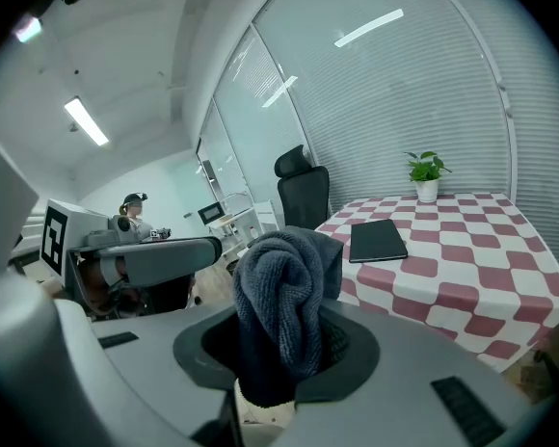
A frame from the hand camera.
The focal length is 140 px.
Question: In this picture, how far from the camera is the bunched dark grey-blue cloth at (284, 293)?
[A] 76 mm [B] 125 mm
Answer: [A] 76 mm

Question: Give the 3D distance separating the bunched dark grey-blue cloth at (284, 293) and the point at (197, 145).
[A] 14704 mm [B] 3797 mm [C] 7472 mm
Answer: [B] 3797 mm

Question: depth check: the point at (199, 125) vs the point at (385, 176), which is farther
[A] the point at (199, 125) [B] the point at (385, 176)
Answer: [A] the point at (199, 125)

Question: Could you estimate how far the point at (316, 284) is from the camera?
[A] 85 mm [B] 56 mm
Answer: [A] 85 mm

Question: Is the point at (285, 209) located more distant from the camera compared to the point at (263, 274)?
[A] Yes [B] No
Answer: [A] Yes

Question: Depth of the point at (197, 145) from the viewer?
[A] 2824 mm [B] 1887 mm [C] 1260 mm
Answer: [A] 2824 mm

